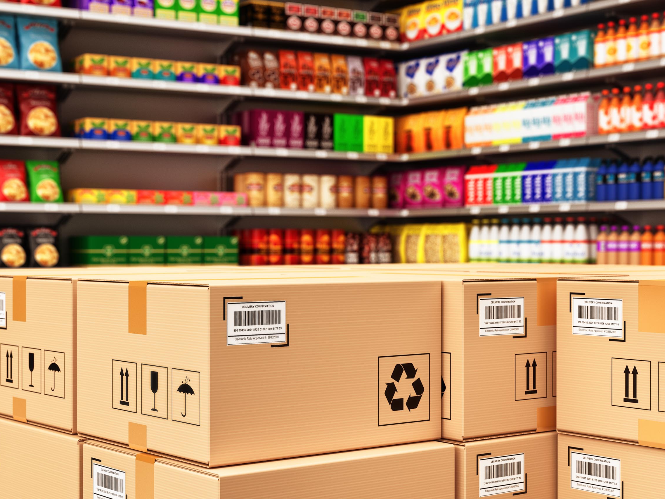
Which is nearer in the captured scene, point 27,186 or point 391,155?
point 27,186

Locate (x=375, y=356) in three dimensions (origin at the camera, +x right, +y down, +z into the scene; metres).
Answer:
(0.06, 0.16, 1.17)

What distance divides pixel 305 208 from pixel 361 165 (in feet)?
3.13

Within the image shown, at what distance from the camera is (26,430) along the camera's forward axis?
4.43 ft

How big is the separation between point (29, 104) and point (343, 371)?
144 inches

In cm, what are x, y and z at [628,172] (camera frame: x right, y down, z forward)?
(157, -41, 430)

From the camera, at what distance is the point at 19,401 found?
1.40 m

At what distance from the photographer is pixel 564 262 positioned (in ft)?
15.1

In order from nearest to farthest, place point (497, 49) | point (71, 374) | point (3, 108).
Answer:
1. point (71, 374)
2. point (3, 108)
3. point (497, 49)

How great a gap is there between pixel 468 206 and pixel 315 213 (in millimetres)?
954

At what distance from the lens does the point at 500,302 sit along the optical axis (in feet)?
4.20

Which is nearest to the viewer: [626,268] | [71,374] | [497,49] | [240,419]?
[240,419]

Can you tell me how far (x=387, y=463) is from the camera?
1124 millimetres

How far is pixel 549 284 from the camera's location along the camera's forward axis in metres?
1.36

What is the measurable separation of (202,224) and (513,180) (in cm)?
196

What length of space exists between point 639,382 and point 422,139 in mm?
4332

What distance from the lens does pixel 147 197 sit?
4527 mm

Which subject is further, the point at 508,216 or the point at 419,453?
the point at 508,216

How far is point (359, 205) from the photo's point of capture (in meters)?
5.42

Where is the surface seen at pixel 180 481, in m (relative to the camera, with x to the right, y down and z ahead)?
(-0.19, 0.29, 1.02)

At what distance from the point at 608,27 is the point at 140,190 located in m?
2.78

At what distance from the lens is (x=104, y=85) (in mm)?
4453

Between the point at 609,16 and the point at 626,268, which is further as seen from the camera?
the point at 609,16
